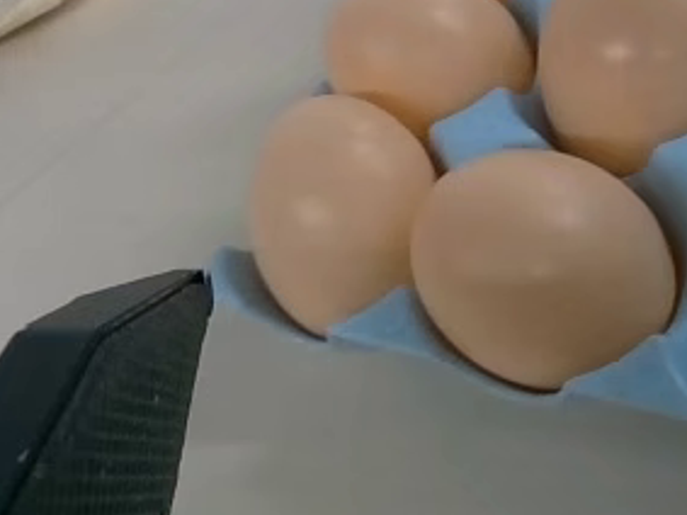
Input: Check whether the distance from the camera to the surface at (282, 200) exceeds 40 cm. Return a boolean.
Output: False
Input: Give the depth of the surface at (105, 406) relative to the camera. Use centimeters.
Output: 7.7 cm
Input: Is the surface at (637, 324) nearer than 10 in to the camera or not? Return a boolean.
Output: True
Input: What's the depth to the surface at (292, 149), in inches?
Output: 7.0 in
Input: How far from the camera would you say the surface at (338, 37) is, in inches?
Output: 7.7 in
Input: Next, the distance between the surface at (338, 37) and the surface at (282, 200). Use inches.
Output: 1.6 in
